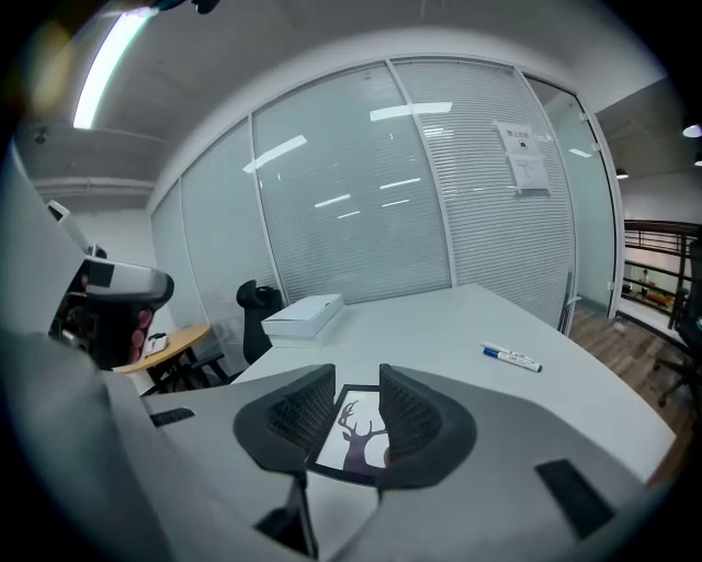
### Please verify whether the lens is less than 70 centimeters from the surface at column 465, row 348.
yes

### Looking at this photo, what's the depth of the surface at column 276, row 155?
95.0 centimeters

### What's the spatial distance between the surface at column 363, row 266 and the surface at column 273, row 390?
95.1 centimeters

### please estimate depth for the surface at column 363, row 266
100.3 centimeters

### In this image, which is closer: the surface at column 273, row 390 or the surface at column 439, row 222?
the surface at column 273, row 390

